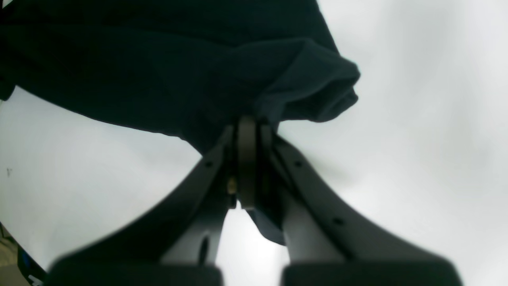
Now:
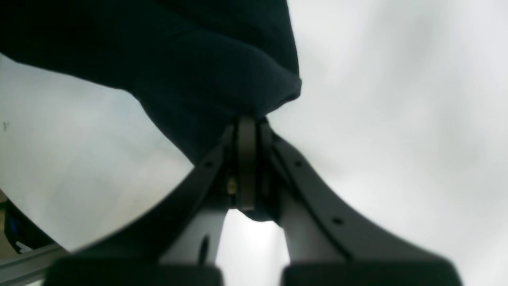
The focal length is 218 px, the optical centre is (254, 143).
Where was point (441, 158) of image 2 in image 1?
[412, 187]
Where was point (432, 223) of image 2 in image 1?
hidden
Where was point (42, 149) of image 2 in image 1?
[39, 194]
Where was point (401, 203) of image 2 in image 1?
hidden
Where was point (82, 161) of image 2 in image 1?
[75, 204]
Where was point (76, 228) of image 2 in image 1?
hidden
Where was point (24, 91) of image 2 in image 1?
[22, 141]
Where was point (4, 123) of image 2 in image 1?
[8, 169]
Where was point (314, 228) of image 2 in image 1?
on the gripper
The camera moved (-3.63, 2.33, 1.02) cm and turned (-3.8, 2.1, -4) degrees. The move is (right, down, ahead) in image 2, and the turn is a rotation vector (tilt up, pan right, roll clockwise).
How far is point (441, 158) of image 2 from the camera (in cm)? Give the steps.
Same point in image 1: (412, 187)
Lens distortion: small
Without the rotation = (412, 187) rotated by (3.8, -2.1, 4) degrees = (395, 181)
Disparity in x = 395 - 441 = -46 px
Pixels from centre = 395 - 254 = 141 px
Depth = (focal length * move right - pixels from centre * move ahead) / disparity = (218 * (-3.63) - 141 * 1.02) / (-46) = (-791.34 - 143.82) / (-46) = -935.16 / (-46) = 20.3 cm
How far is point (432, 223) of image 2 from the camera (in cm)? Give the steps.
Same point in image 1: hidden, so can't triangulate
Depth ≈ 20.5 cm
